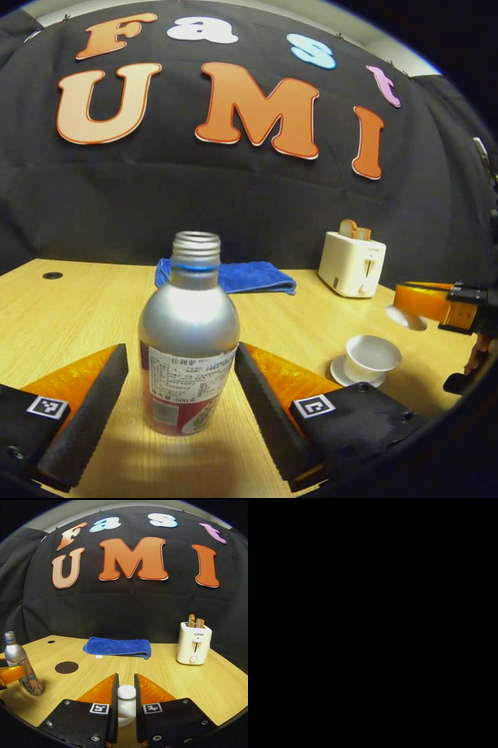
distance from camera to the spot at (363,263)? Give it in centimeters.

54.8

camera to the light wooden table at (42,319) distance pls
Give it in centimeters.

22.8

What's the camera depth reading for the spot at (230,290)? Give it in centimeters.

48.5

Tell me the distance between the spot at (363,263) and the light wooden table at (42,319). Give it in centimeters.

69.5

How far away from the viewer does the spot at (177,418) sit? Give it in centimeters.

10.7

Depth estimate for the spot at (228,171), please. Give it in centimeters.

57.8

